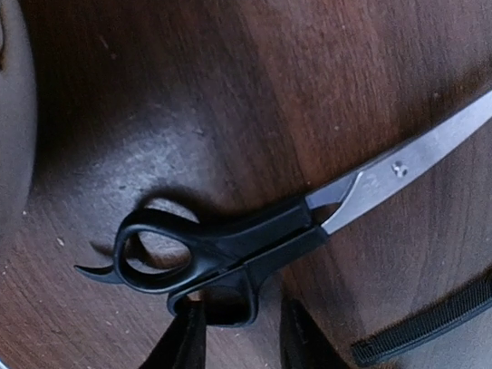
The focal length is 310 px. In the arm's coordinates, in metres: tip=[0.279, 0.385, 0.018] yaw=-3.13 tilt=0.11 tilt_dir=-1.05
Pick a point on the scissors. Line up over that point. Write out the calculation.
Scissors: pixel (236, 255)
Where the gripper would land: (242, 309)
Error right in the picture: about -0.001 m
Error up in the picture: about 0.025 m
Picture right, in the arm's axes = (cos(yaw), sin(yaw)) = (cos(-3.13), sin(-3.13)) = (-1.000, -0.012)
Picture up, in the arm's axes = (-sin(yaw), cos(yaw)) = (0.012, -1.000)
Move = error right * picture right + error up * picture up = -0.001 * (-1.000, -0.012) + 0.025 * (0.012, -1.000) = (0.001, -0.025) m
New position = tip + move = (0.279, 0.385) + (0.001, -0.025) = (0.280, 0.360) m
Distance to move = sqrt(0.001^2 + (-0.025)^2) = 0.025 m
Lined up to begin with (within 0.02 m)? 0.025 >= 0.02, so no
